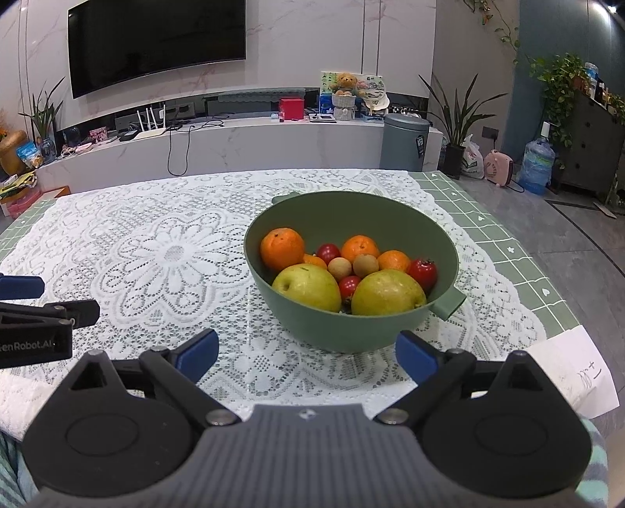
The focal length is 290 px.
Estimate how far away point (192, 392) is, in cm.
6.6
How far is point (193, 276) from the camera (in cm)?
34.1
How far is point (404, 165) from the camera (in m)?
1.458
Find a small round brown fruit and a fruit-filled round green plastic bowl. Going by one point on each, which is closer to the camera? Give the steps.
Small round brown fruit: pixel (365, 263), depth ~ 29.8 cm
Fruit-filled round green plastic bowl: pixel (324, 217), depth ~ 34.5 cm
Compare the depths: 29.8 < 34.5
Closer to the camera: small round brown fruit
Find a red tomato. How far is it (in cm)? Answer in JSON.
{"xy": [422, 270], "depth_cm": 26.8}
